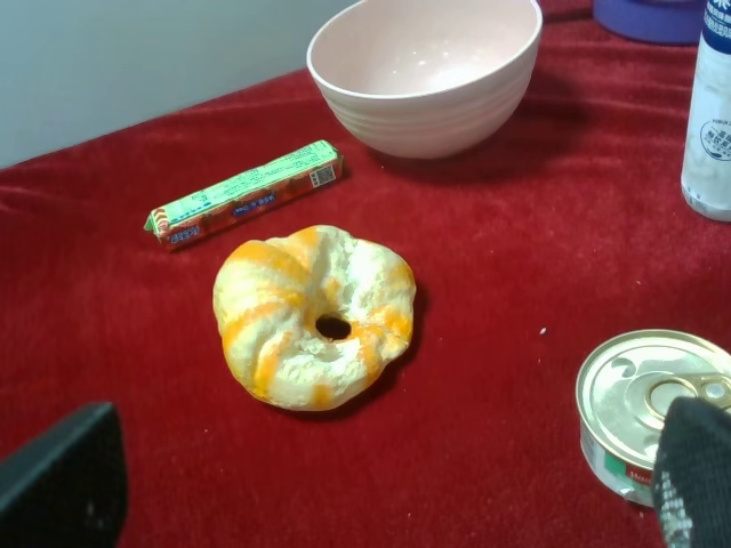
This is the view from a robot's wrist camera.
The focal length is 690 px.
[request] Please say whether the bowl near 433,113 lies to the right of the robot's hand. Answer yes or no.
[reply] Yes
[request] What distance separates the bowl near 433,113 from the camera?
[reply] 39.9 cm.
